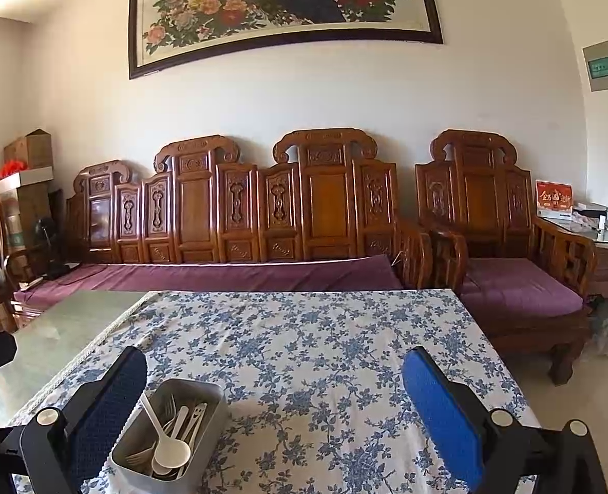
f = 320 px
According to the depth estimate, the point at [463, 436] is sixty-eight millimetres from the camera.
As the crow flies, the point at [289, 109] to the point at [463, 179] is nine hundred fifty-seven millimetres.
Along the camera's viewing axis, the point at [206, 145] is one thousand five hundred seventy-seven millimetres out.
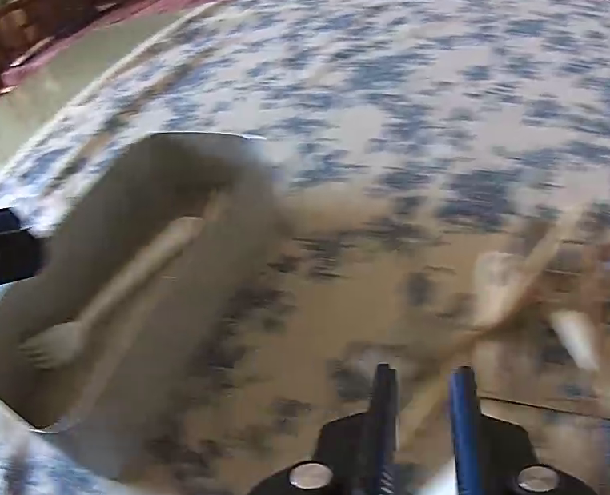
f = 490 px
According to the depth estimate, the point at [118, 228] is three hundred thirty-seven millimetres from the camera.
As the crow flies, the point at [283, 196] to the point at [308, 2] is four hundred fifty-five millimetres.
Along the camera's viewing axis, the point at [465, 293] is two hundred forty-two millimetres out.
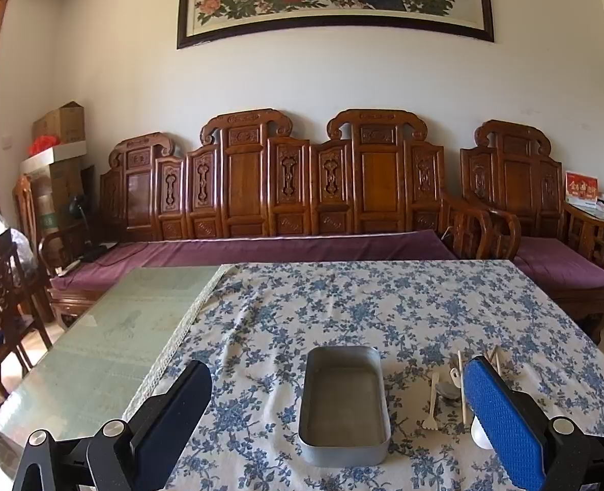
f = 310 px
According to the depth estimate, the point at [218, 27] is one thousand four hundred twenty-seven millimetres from the camera.
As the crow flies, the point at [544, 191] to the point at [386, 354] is one thousand five hundred seventy-two millimetres.
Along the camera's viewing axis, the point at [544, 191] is one thousand three hundred eighty-six millimetres out.
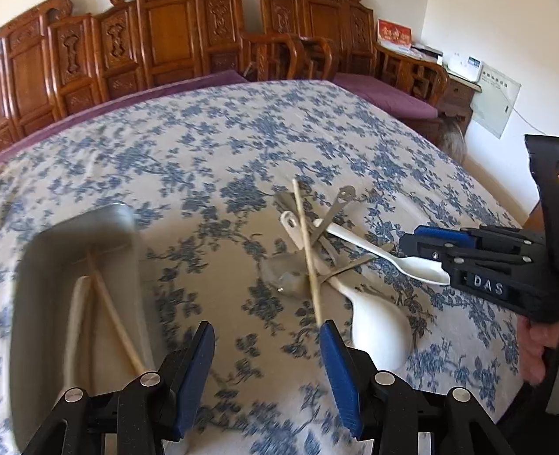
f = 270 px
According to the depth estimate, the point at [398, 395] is sixty-three millimetres from the camera.
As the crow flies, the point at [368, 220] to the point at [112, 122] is five hundred forty-three millimetres.
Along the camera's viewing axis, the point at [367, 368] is eighty-one millimetres out.
